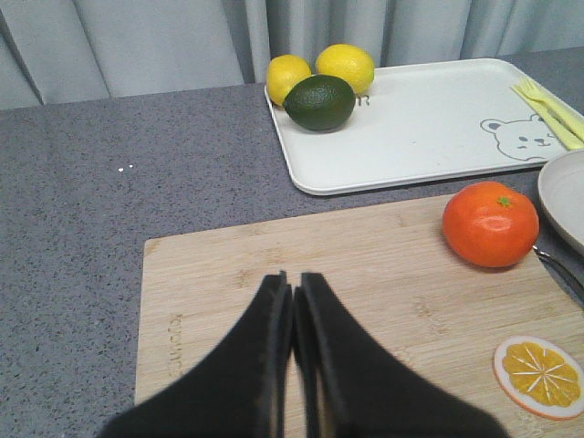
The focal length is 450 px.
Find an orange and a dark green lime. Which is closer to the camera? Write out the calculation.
Orange: pixel (489, 221), depth ≈ 34.8 cm
Dark green lime: pixel (319, 102), depth ≈ 51.3 cm
Depths: 34.8 < 51.3
Closer to the camera: orange
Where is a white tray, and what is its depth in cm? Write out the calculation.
Location: (436, 120)
Edges: (280, 141), (530, 107)
Span in the image = sqrt((530 - 280)^2 + (141 - 107)^2) = 252 px
Physical span ≈ 33.6 cm
Distance from the camera = focal length * physical span / span in the image = 450 * 33.6 / 252 = 60.0 cm
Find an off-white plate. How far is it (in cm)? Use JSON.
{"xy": [560, 182], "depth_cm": 46.7}
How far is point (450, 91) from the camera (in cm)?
63.1
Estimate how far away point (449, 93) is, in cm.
62.6
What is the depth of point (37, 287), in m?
0.376
